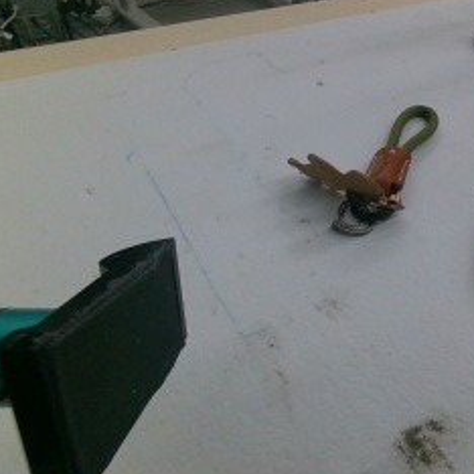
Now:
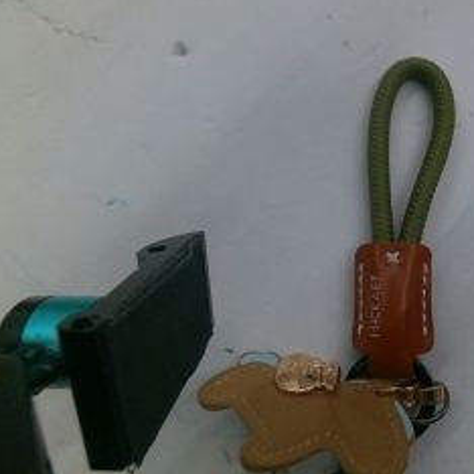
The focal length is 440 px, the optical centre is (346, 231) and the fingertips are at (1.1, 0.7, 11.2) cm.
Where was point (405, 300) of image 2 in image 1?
[393, 166]
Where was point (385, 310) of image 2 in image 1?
[383, 166]
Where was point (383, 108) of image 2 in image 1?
[403, 119]
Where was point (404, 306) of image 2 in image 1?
[392, 168]
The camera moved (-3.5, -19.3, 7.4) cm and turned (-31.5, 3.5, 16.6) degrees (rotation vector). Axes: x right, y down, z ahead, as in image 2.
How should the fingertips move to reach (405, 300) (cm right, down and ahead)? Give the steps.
Same point in image 1: (393, 166)
Lens distortion: small
With the camera's turn undone = (393, 166) rotated by (31.5, -3.5, -16.6) degrees = (306, -143)
Parallax in y = -143 - 300 = -443 px
Pixels from centre = -143 - 231 = -374 px
Depth = (focal length * move down - pixels from centre * move ahead) / parallax = (440 * (-19.3) - (-374) * 7.4) / (-443) = (-8492 - (-2767.6)) / (-443) = -5724.4 / (-443) = 12.9 cm
Right of the camera = (x - centre x) * depth / focal length = (405 - 346) * 12.9 / 440 = 1.7 cm
Down from the camera = (y - centre y) * depth / focal length = (300 - 231) * 12.9 / 440 = 2.0 cm
Offset = (right, down, depth) - fingertips = (1.7, 2.0, 12.9) - (1.1, 0.7, 11.2) = (0.6, 1.3, 1.7) cm
Is that point where the fingertips would close? no
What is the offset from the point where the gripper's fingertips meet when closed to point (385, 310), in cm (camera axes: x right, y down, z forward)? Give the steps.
Same point in image 1: (383, 166)
Lens distortion: small
With the camera's turn undone = (383, 166) rotated by (31.5, -3.5, -16.6) degrees = (294, -139)
Parallax in y = -139 - 310 = -449 px
Pixels from centre = -139 - 231 = -370 px
Depth = (focal length * move down - pixels from centre * move ahead) / parallax = (440 * (-19.3) - (-370) * 7.4) / (-449) = (-8492 - (-2738)) / (-449) = -5754 / (-449) = 12.8 cm
Right of the camera = (x - centre x) * depth / focal length = (385 - 346) * 12.8 / 440 = 1.1 cm
Down from the camera = (y - centre y) * depth / focal length = (310 - 231) * 12.8 / 440 = 2.3 cm
Offset = (right, down, depth) - fingertips = (1.1, 2.3, 12.8) - (1.1, 0.7, 11.2) = (0.0, 1.6, 1.6) cm
Is that point where the fingertips would close? no
